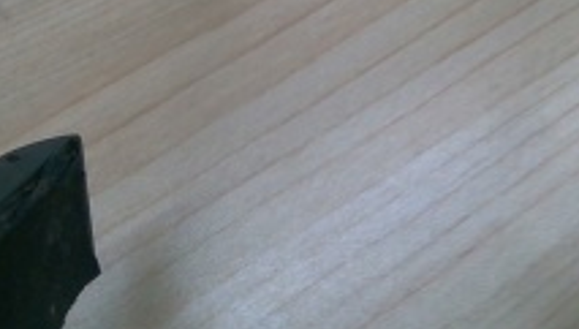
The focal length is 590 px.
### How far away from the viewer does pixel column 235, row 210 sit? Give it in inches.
I'd say 4.7 in.

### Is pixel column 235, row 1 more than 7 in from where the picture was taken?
no

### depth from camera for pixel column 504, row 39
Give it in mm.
It's about 132 mm away.

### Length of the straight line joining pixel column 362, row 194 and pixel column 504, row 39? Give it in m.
Around 0.050 m, point to point.

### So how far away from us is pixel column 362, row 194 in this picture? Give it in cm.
It's about 11.9 cm away.

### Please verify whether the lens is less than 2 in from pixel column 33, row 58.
no

